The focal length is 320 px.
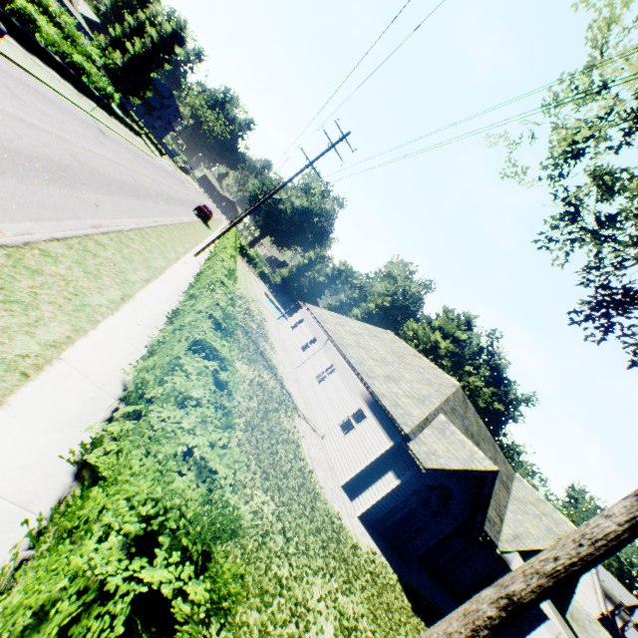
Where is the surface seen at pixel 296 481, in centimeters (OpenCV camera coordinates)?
(-67, 487, 952)

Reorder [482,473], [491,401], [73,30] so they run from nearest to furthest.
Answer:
1. [482,473]
2. [73,30]
3. [491,401]

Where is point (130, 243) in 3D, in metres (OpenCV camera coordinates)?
(-6.53, -2.60, 11.03)

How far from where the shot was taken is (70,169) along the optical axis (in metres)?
11.3

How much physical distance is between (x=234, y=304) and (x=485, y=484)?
1194cm

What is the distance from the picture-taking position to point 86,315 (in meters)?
6.17

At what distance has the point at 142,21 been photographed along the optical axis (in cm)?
5900

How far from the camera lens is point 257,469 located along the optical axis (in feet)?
25.9

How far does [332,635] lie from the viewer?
601cm

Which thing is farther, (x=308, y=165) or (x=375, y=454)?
(x=308, y=165)

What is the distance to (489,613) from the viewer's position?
5.66m

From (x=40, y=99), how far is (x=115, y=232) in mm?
9717

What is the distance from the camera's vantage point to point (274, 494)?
7910mm

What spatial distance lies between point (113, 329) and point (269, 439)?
5.58 m

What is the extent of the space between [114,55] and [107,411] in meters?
62.4

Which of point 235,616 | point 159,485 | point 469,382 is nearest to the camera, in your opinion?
point 159,485

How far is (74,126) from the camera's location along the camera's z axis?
16141 millimetres

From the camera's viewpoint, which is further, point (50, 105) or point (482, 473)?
point (50, 105)

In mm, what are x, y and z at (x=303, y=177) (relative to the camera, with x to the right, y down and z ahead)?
(-3354, -30621, 69250)

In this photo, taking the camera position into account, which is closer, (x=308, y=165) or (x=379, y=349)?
(x=308, y=165)

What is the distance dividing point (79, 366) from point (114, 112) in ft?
123

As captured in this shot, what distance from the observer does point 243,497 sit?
657cm

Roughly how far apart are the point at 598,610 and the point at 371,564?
4344 cm
